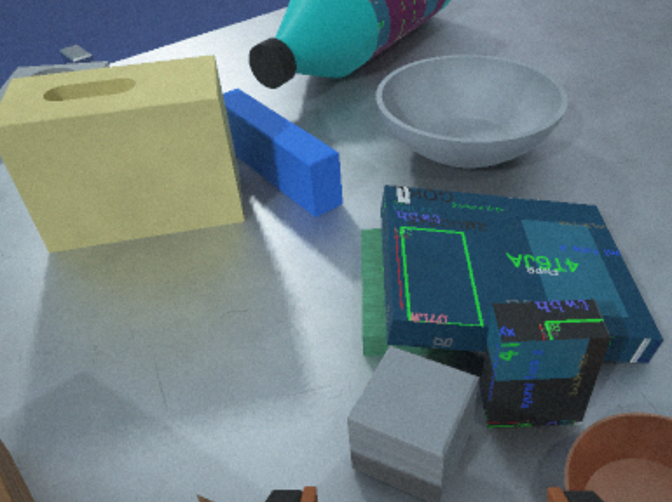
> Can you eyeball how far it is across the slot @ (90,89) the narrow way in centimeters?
~1.7 cm
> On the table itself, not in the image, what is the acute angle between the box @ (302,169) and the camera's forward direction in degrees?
~34 deg
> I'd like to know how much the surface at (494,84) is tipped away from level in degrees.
~54 deg
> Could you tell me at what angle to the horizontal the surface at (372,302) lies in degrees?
~0 deg
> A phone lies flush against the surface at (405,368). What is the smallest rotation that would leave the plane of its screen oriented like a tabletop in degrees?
~0 deg
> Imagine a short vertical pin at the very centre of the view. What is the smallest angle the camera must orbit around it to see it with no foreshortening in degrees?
~41 deg
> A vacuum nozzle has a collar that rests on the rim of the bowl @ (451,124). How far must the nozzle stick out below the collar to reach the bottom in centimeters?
~3.1 cm
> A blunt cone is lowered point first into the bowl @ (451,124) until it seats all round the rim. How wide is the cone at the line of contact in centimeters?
~10.5 cm
